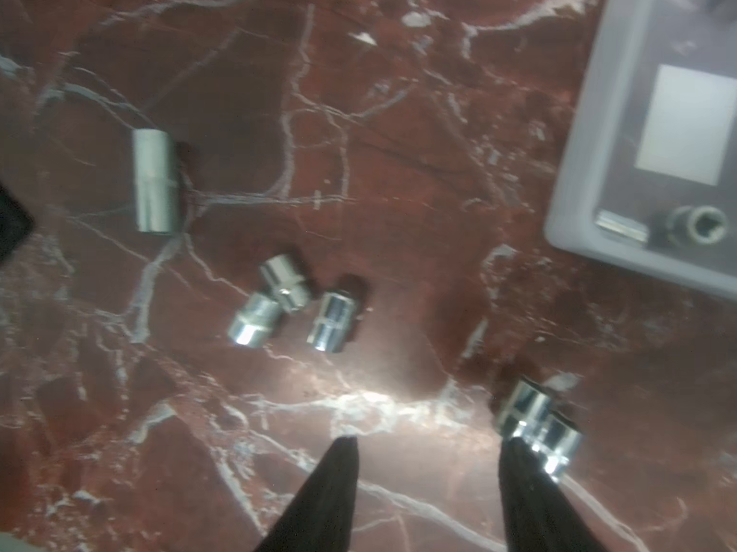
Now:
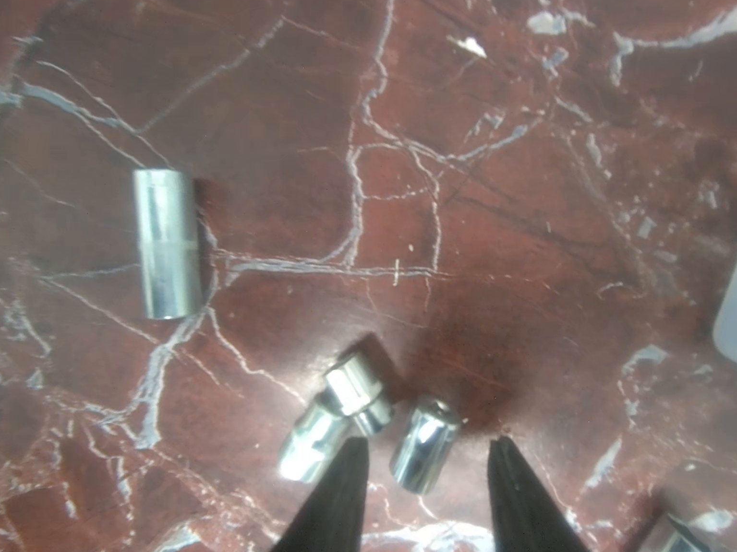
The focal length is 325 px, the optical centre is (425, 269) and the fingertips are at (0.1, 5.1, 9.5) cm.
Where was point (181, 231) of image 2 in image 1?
[165, 172]
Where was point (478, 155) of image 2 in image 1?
[372, 113]
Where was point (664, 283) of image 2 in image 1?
[509, 197]
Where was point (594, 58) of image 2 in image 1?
[450, 40]
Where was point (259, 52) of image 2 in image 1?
[222, 51]
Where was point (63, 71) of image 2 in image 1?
[91, 73]
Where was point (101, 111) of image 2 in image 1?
[115, 98]
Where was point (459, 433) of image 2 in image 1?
[365, 318]
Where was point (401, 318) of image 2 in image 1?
[321, 233]
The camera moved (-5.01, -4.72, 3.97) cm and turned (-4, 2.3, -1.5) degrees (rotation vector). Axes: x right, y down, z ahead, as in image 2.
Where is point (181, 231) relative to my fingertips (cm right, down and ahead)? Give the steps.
Same point in image 1: (165, 172)
Lens distortion: small, but non-square pixels can throw off triangulation
Depth: about 11.3 cm
Right of the camera = (x - centre x) * depth / focal length = (181 - 425) * 11.3 / 325 = -8.5 cm
Down from the camera = (y - centre y) * depth / focal length = (231 - 269) * 11.3 / 325 = -1.3 cm
Offset = (right, down, depth) - fingertips = (-8.5, -1.3, 11.3) - (0.1, 5.1, 9.5) = (-8.6, -6.4, 1.8) cm
If I closed now, would that point be between the fingertips? no
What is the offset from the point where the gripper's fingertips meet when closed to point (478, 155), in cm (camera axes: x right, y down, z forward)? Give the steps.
Same point in image 1: (372, 113)
Lens distortion: small
With the camera's turn undone = (372, 113) rotated by (4, -2.3, 1.5) degrees = (361, 81)
Shift in x = 361 - 478 = -117 px
Pixels from centre = 361 - 425 = -64 px
Depth = (focal length * move right - pixels from centre * move ahead) / shift = (325 * (-5.01) - (-64) * 3.97) / (-117) = (-1628.25 - (-254.08)) / (-117) = -1374.17 / (-117) = 11.7 cm
Right of the camera: about 1.9 cm
Down from the camera: about -3.8 cm
Offset = (right, down, depth) - fingertips = (1.9, -3.8, 11.7) - (0.1, 5.1, 9.5) = (1.8, -8.9, 2.2) cm
If I closed now, would that point be between the fingertips? no
